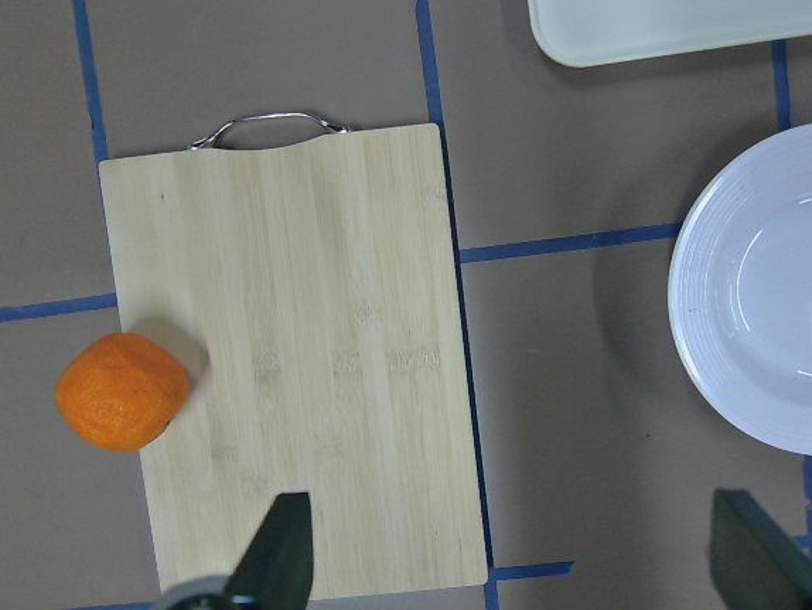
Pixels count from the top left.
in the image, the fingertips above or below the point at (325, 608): above
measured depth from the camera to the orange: 0.42 m
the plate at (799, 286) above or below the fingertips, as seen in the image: above
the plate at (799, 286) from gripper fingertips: 0.38 m
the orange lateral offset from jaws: 0.22 m left
